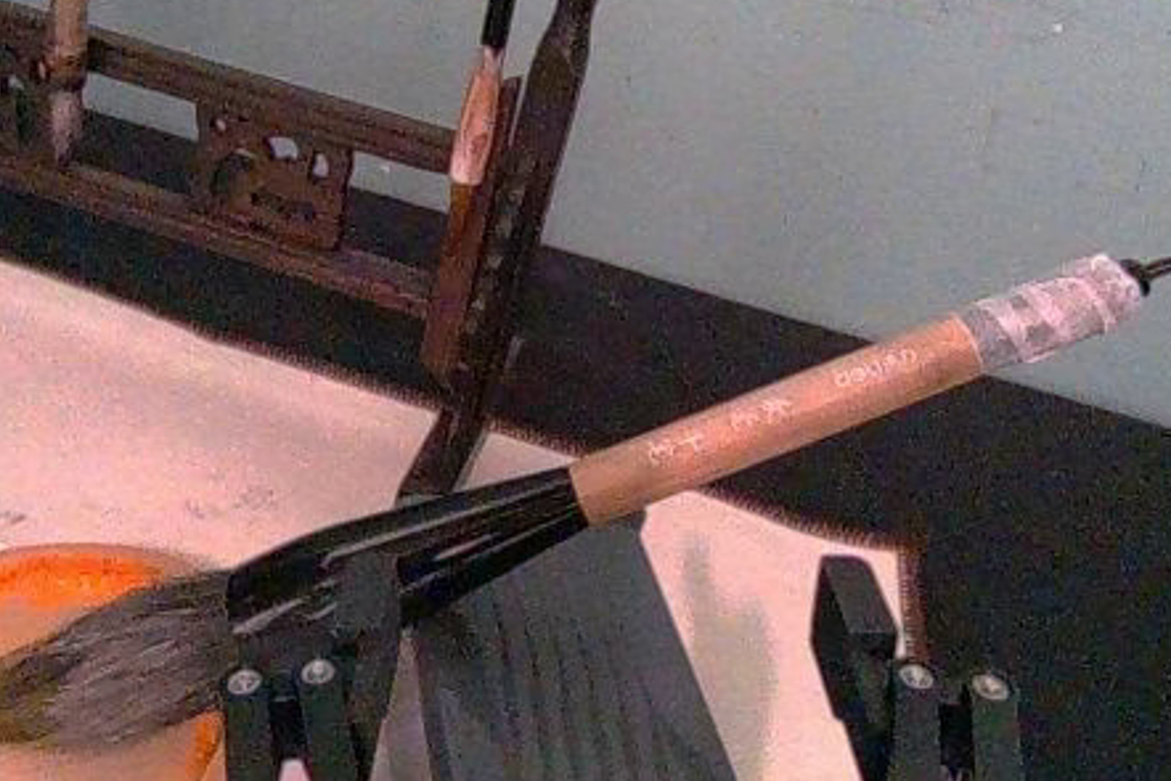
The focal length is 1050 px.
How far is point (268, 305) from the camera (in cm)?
38.5
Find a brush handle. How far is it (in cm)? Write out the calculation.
Position in the image: (1087, 297)
Edges: (577, 497), (1132, 280)
Apparent span = sqrt((1132 - 577)**2 + (497 - 280)**2) = 596 px
Actual span ~ 11.3 cm
Distance = focal length * actual span / apparent span = 1050 * 11.3 / 596 = 19.9 cm
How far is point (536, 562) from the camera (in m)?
0.237
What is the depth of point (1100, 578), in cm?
35.3
